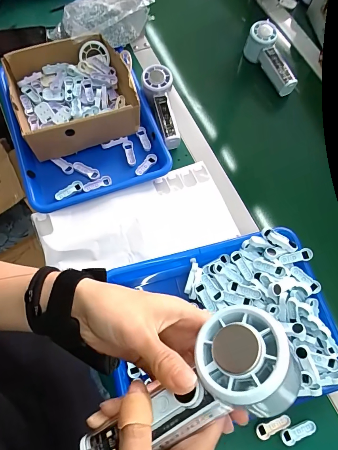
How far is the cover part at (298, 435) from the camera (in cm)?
43.5
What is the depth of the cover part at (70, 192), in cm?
54.3
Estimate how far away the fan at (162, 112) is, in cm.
58.8
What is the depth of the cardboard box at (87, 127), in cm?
56.9
